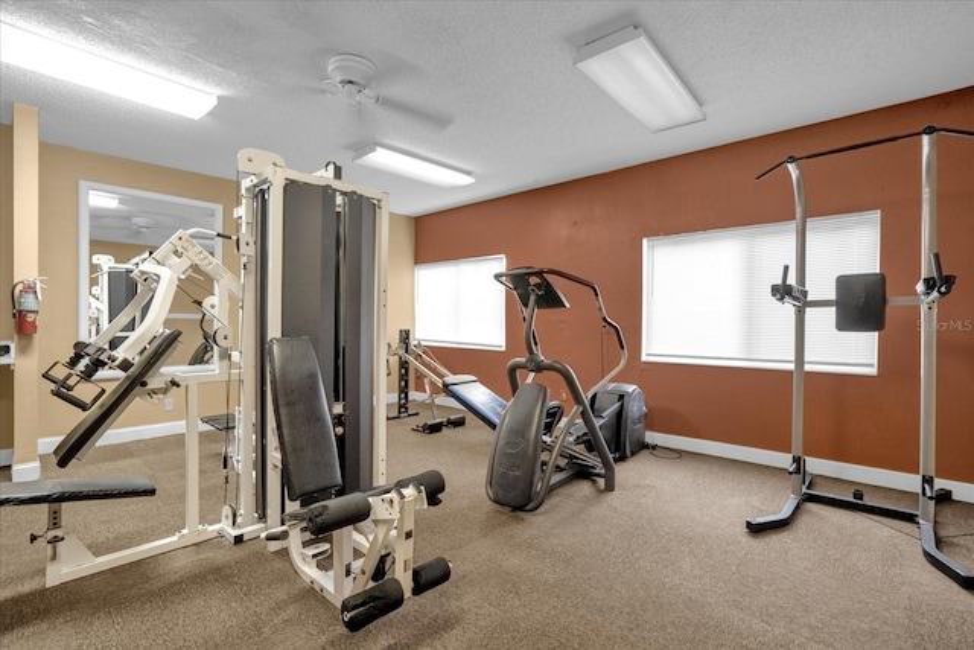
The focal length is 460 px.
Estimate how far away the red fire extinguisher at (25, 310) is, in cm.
323.2
